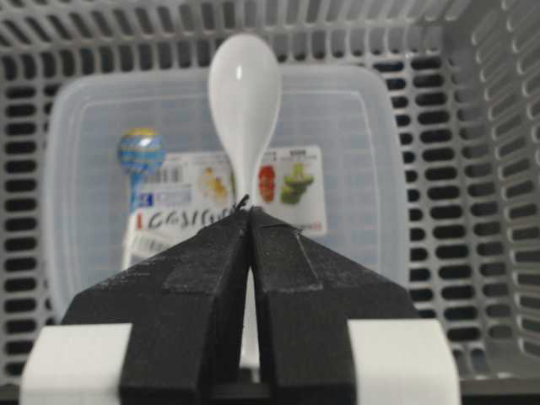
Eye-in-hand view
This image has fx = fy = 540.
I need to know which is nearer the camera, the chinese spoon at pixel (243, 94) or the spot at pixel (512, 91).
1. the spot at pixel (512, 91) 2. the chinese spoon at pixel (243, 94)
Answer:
2. the chinese spoon at pixel (243, 94)
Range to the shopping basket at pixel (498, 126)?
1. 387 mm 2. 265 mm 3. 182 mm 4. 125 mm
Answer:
1. 387 mm
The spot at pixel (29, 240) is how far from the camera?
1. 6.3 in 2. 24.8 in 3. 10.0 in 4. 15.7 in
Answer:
4. 15.7 in
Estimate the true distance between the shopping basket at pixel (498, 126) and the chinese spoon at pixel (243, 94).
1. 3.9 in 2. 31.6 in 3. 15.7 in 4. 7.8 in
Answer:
4. 7.8 in
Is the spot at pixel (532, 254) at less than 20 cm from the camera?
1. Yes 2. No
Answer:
2. No
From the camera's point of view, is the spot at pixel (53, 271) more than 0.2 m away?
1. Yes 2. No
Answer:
1. Yes
